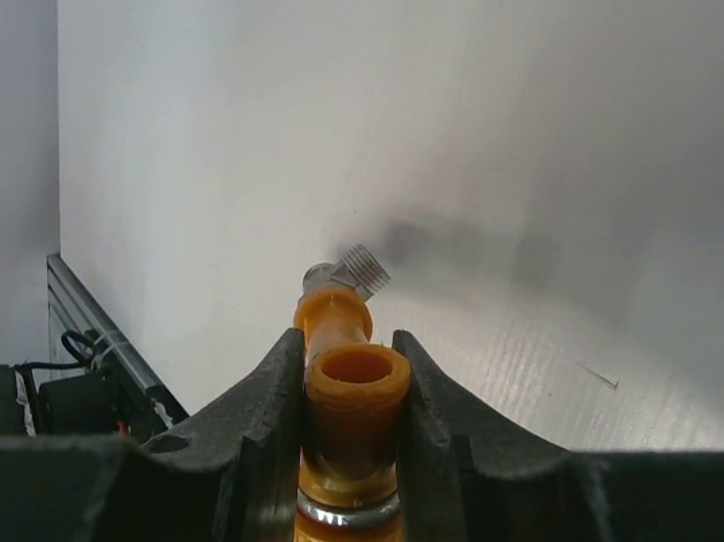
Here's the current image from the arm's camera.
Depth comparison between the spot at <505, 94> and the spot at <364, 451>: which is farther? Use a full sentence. Measured from the camera, the farther of the spot at <505, 94> and the spot at <364, 451> is the spot at <505, 94>.
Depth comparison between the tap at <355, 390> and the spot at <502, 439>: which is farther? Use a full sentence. Measured from the camera, the farther of the tap at <355, 390> and the spot at <502, 439> is the tap at <355, 390>.
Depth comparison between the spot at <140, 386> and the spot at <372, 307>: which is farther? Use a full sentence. Measured from the camera, the farther of the spot at <140, 386> and the spot at <372, 307> is the spot at <140, 386>.
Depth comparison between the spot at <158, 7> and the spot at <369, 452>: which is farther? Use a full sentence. Measured from the camera, the farther of the spot at <158, 7> and the spot at <369, 452> is the spot at <158, 7>.
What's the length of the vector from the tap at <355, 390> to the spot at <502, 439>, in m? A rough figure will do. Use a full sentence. The 3D distance between the tap at <355, 390> and the spot at <502, 439> comes to 0.04 m.
